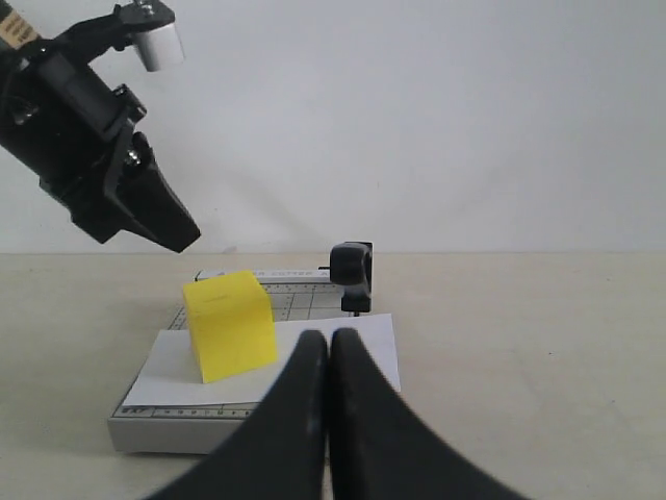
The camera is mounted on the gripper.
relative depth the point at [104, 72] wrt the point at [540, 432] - 24.3 cm
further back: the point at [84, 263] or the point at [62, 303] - the point at [84, 263]
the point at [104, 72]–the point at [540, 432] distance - 61.0 cm
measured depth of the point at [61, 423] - 43.2 cm
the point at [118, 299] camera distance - 62.1 cm
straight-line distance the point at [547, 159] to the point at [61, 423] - 57.9 cm
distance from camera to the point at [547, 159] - 62.6 cm
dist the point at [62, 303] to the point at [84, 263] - 11.3 cm
